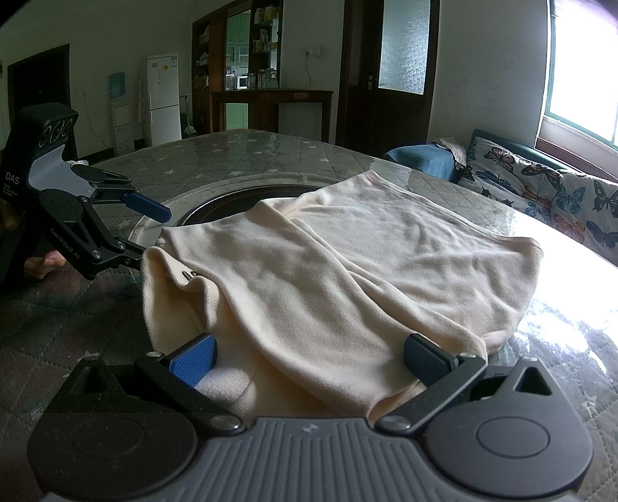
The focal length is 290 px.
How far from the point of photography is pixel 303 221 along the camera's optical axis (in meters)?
0.278

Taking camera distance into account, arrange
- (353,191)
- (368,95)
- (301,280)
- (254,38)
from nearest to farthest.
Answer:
(301,280) < (353,191) < (368,95) < (254,38)

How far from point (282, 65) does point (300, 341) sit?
3.107 metres

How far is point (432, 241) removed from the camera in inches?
10.72

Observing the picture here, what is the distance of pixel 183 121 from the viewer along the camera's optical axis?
13.234ft

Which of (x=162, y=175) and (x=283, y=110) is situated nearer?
(x=162, y=175)

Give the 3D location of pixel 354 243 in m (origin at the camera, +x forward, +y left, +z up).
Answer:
(0.274, -0.044, 0.008)

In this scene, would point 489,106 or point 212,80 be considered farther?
point 212,80

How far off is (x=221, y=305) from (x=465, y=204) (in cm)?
38.3

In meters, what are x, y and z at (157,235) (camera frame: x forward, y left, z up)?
(0.276, 0.161, 0.018)

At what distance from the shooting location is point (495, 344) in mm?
151

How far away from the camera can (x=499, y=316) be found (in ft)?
0.583

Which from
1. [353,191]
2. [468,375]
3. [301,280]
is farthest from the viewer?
[353,191]

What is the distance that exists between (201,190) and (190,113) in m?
4.718

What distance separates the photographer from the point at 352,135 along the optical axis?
2497 millimetres

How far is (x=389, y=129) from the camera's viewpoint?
225.0 centimetres

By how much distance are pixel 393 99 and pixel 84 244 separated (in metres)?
2.502

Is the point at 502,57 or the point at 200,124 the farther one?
the point at 200,124

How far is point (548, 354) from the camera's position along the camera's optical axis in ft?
0.500

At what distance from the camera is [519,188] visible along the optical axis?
1.260 meters

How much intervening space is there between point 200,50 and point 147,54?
2.846 feet

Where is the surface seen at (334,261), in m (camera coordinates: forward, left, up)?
(0.205, -0.018, -0.007)

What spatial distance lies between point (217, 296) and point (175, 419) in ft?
0.386
